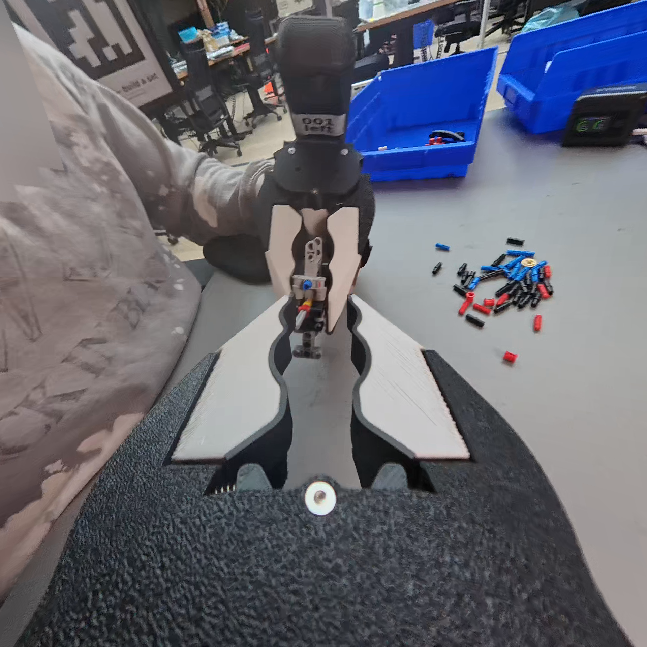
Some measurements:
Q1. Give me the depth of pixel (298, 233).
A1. roughly 21.7 centimeters

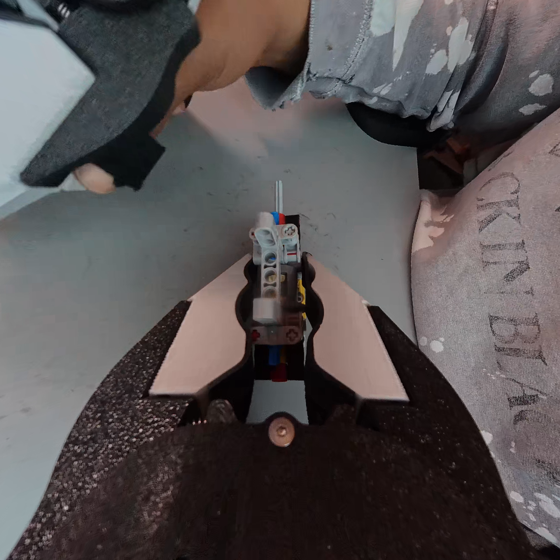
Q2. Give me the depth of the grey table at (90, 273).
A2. roughly 12.5 centimeters

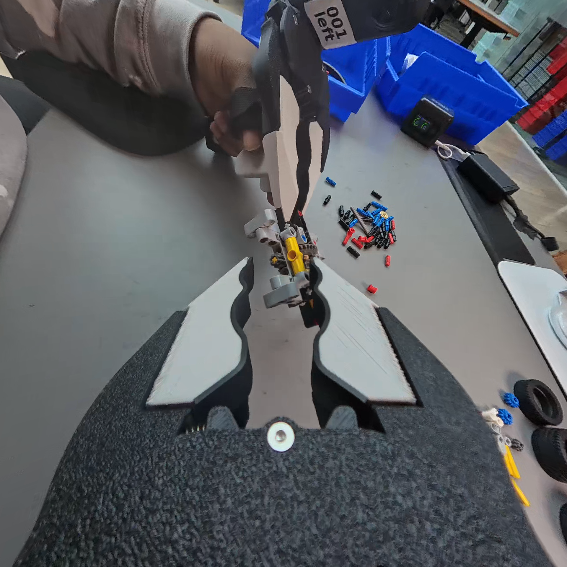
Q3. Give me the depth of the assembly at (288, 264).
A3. roughly 14.7 centimeters

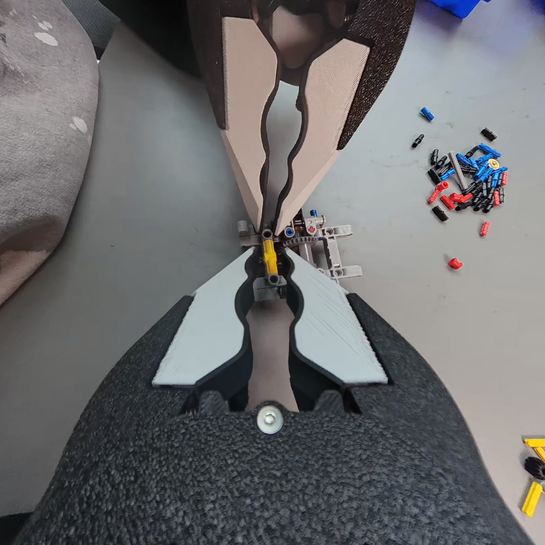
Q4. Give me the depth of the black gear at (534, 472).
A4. roughly 16.8 centimeters

